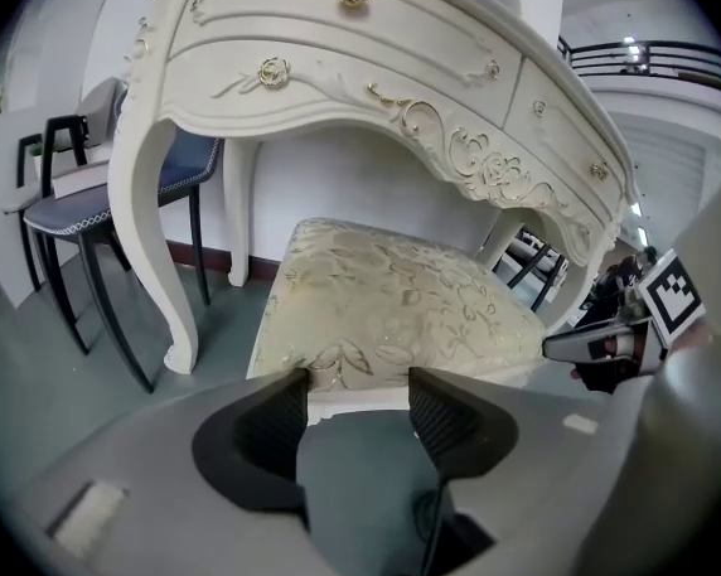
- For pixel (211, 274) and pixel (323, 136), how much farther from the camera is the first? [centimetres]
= 18.2
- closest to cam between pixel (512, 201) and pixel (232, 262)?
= pixel (512, 201)
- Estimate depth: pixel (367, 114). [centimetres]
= 13.9
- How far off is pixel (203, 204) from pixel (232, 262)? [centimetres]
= 23.2
